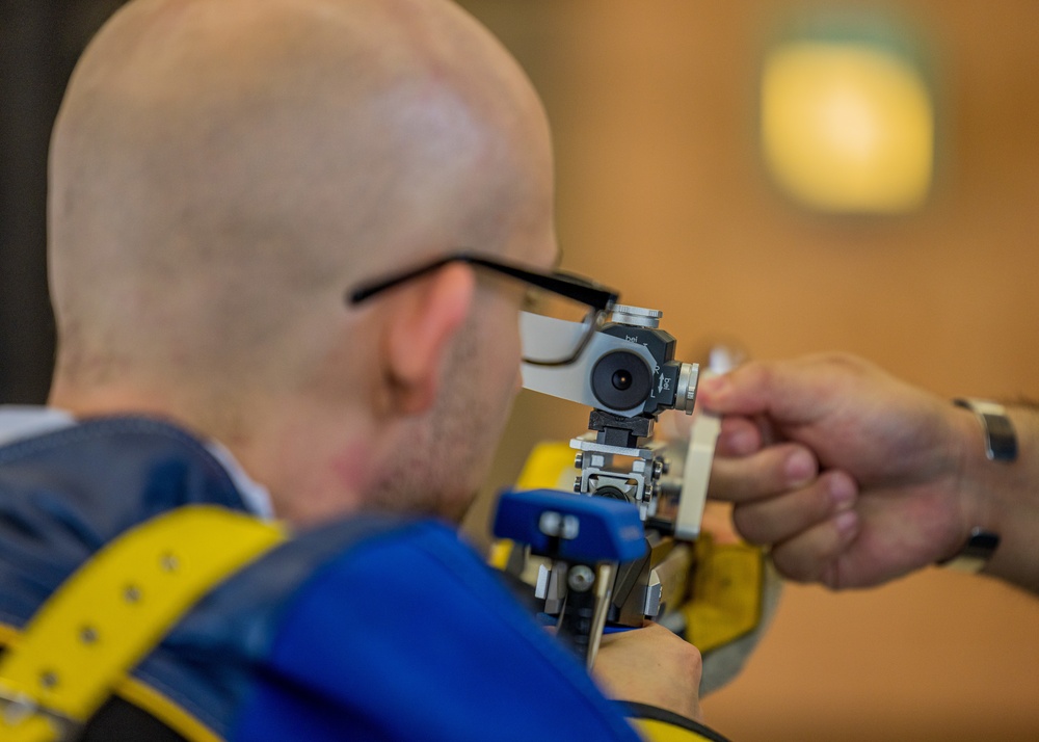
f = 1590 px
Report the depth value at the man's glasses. about 62.2 centimeters
